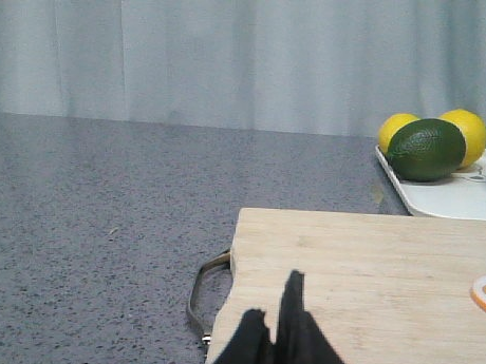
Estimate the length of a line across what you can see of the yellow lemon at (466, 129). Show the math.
Real size: about 6.2 cm
Edge pixels: (457, 109), (478, 157)
Size in pixels = sqrt((478 - 457)^2 + (157 - 109)^2) = 52 px
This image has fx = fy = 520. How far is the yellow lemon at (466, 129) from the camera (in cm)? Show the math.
Distance = focal length * real size / size in pixels = 520 * 6.2 / 52 = 62.0 cm
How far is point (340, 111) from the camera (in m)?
0.75
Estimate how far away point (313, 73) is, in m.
0.73
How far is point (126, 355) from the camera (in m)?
0.25
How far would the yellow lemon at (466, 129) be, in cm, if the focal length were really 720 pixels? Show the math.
Distance = focal length * real size / size in pixels = 720 * 6.2 / 52 = 85.8 cm
